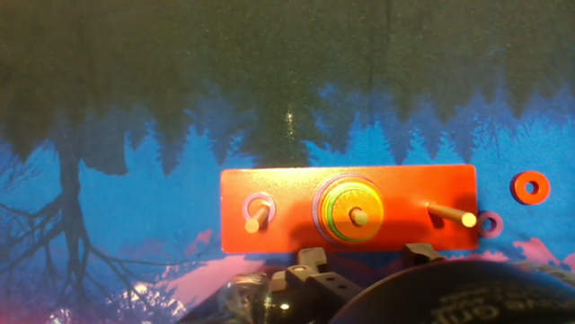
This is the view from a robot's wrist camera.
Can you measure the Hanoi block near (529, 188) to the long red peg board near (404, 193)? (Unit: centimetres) approximately 9.3 cm
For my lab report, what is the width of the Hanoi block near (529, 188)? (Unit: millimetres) approximately 28 mm
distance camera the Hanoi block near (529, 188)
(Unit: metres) approximately 0.296 m
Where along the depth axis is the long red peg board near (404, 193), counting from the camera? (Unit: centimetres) approximately 28.7 cm
